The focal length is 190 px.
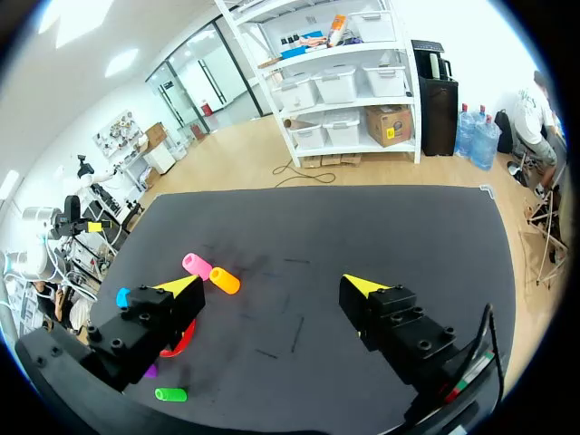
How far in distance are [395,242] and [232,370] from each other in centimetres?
32.8

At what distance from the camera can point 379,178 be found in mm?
1288

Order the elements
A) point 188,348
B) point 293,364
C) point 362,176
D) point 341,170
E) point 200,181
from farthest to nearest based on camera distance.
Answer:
point 200,181 > point 341,170 > point 362,176 > point 188,348 > point 293,364

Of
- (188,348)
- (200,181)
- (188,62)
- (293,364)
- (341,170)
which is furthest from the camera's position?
(188,62)

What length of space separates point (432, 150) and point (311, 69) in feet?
4.129

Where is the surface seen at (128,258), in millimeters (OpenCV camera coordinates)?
(-565, 177, 541)

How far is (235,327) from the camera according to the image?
0.268 meters

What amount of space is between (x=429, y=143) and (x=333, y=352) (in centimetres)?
166.5

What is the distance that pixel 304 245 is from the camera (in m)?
0.331

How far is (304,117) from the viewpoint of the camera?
4.775 ft

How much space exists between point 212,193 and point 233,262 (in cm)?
28.7

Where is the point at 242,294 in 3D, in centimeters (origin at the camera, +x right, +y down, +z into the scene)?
(-6.3, 14.4, 30.7)

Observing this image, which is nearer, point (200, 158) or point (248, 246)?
point (248, 246)

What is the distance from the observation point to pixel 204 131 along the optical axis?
13.447 ft

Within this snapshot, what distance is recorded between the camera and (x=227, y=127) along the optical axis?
3795 millimetres

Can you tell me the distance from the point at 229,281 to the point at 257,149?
226.0 centimetres

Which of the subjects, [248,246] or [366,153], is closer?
[248,246]

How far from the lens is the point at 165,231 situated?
545mm

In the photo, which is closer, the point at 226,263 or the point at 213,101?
the point at 226,263

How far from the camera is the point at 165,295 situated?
7.4 centimetres

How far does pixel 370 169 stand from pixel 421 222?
126.9 centimetres

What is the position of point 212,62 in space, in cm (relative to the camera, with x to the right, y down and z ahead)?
(-134.4, -303.6, 285.7)

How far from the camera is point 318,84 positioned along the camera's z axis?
1.054m
